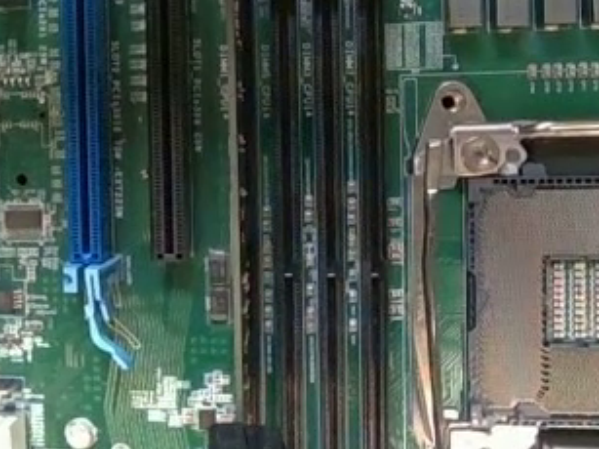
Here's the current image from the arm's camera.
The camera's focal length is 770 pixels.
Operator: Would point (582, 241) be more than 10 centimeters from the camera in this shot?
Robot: Yes
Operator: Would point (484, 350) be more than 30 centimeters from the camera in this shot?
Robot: No
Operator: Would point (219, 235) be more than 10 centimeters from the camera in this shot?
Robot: Yes
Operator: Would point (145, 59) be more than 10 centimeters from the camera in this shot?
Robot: Yes
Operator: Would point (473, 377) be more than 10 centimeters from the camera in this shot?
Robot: Yes
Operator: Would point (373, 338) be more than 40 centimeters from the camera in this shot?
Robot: No
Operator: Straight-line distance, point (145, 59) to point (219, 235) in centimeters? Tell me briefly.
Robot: About 4.7 centimeters, straight-line.
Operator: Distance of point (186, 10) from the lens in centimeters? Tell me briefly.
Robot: Around 18.4 centimeters.
